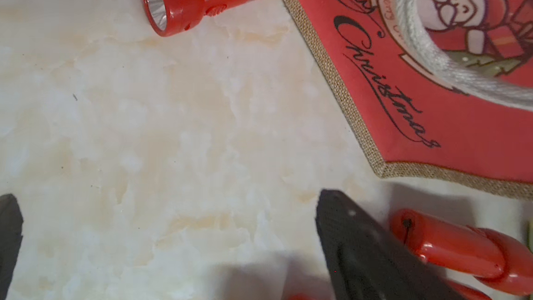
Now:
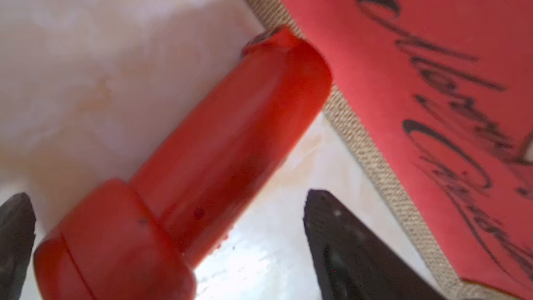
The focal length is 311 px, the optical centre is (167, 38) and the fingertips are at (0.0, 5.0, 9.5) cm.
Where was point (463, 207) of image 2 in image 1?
[371, 80]
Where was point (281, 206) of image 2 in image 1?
[258, 52]
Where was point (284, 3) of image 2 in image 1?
out of view
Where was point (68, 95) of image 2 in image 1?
out of view
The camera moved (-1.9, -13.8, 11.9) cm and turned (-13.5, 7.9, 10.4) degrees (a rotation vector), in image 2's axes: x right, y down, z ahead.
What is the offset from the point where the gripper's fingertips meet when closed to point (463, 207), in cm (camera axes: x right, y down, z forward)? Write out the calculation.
Match in image 1: (371, 80)
Lens distortion: small
Without the rotation = (371, 80) rotated by (13.5, -7.9, -10.4) degrees = (313, -25)
Shift in y = -25 - 207 = -232 px
Pixels from centre = -25 - 38 = -63 px
Depth = (focal length * move down - pixels from centre * move ahead) / shift = (311 * (-13.8) - (-63) * 11.9) / (-232) = (-4291.8 - (-749.7)) / (-232) = -3542.1 / (-232) = 15.3 cm
Right of the camera ~ 14.6 cm
Down from the camera ~ 7.9 cm
Offset = (right, down, depth) - fingertips = (14.6, 7.9, 15.3) - (0.0, 5.0, 9.5) = (14.6, 2.9, 5.8) cm
Between the fingers? no
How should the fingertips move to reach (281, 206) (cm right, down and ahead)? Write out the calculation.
Match in image 1: (258, 52)
Lens distortion: small
Without the rotation = (258, 52) rotated by (13.5, -7.9, -10.4) degrees = (209, -34)
Shift in y = -34 - 206 = -240 px
Pixels from centre = -34 - 38 = -72 px
Depth = (focal length * move down - pixels from centre * move ahead) / shift = (311 * (-13.8) - (-72) * 11.9) / (-240) = (-4291.8 - (-856.8)) / (-240) = -3435 / (-240) = 14.3 cm
Right of the camera ~ 5.3 cm
Down from the camera ~ 7.3 cm
Offset = (right, down, depth) - fingertips = (5.3, 7.3, 14.3) - (0.0, 5.0, 9.5) = (5.3, 2.3, 4.8) cm
Between the fingers? no
